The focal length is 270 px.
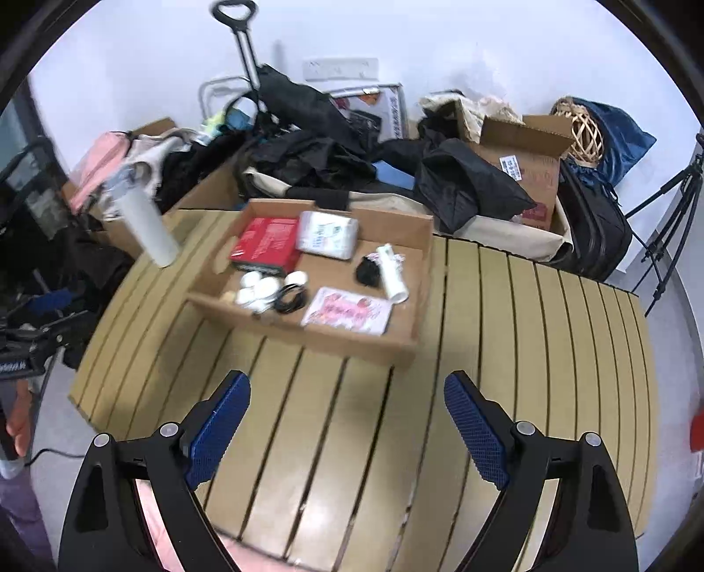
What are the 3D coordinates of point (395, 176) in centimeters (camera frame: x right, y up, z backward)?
(12.2, 31.2, -63.5)

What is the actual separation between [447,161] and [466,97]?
47.5 cm

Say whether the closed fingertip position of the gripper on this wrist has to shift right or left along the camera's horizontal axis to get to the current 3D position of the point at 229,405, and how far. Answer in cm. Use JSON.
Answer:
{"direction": "left", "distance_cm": 4.5}

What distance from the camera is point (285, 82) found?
54.5 cm

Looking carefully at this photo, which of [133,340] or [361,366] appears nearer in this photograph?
[361,366]

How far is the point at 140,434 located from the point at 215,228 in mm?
421

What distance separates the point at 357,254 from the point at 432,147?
0.40 meters

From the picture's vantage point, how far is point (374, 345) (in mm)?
280

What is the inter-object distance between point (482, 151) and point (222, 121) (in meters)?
0.71

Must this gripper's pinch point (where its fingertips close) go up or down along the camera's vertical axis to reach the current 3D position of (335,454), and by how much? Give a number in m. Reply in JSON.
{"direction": "down", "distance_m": 0.142}

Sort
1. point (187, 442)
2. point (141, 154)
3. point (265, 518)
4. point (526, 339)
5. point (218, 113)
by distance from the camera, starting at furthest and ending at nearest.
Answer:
point (218, 113), point (141, 154), point (526, 339), point (265, 518), point (187, 442)

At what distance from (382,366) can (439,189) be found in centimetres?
31.5

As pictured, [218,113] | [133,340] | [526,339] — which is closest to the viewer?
[526,339]

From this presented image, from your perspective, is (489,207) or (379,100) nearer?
(489,207)

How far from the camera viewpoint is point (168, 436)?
6.3 cm

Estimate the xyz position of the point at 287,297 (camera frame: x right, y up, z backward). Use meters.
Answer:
(-0.088, 0.001, -0.391)

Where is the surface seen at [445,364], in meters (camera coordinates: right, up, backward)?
(0.126, -0.085, -0.325)

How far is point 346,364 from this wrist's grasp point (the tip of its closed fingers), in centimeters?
21.2

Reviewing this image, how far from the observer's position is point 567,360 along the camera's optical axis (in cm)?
30.3

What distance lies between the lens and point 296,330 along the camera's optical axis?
11.88 inches

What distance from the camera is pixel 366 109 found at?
671 millimetres

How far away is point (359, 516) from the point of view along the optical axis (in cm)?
22.9

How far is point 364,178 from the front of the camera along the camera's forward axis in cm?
58.8

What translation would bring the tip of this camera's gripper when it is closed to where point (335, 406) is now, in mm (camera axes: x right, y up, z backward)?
(-15, -92, -176)

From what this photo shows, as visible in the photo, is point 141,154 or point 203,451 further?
point 141,154

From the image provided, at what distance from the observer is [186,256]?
469mm

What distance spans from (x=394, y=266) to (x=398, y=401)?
185 millimetres
